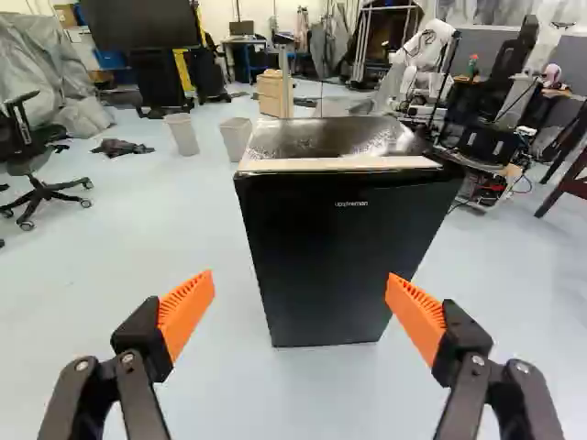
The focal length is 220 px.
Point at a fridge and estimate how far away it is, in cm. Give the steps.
Pixel: (325, 258)
Edges: (246, 236), (440, 224)
Span in the image = √((440 - 246)² + (236 - 224)²) = 194 px
Actual span ≈ 46.0 cm
Depth = focal length × actual span / span in the image = 220 × 46.0 / 194 = 52.2 cm
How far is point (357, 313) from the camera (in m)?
0.779
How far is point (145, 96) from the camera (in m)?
3.728
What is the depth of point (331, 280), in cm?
64.5
